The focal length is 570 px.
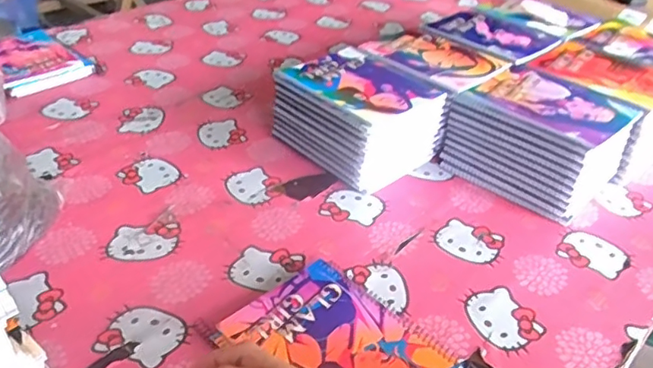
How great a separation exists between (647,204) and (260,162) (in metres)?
0.572

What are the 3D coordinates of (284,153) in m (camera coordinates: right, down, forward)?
(-0.065, -0.046, 0.871)

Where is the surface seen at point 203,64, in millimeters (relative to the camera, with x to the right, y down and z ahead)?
(-249, -243, 1152)

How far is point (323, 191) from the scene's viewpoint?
2.634ft

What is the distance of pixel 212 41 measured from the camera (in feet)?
4.124

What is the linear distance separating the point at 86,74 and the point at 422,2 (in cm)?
89.3

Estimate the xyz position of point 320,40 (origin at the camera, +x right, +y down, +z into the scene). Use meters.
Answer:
(-0.015, -0.324, 1.282)

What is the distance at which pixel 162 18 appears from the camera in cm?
134.4

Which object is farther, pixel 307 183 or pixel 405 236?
pixel 307 183

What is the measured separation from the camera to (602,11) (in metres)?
1.452

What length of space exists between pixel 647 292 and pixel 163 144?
2.296 ft

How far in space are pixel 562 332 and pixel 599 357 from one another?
4.2cm

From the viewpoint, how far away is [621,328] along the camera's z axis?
0.627 metres

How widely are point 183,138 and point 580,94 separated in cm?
61.3

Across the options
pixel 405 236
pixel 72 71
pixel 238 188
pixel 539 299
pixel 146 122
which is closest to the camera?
pixel 539 299

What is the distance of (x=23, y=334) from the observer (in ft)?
1.678

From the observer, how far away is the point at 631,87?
85.9 centimetres

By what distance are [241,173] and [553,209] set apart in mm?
441

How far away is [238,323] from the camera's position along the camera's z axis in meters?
0.578

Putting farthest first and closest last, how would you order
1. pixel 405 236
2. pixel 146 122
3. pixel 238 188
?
pixel 146 122, pixel 238 188, pixel 405 236

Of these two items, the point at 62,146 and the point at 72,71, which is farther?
the point at 72,71

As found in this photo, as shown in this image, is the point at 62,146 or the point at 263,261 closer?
the point at 263,261

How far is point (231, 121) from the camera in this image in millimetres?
954
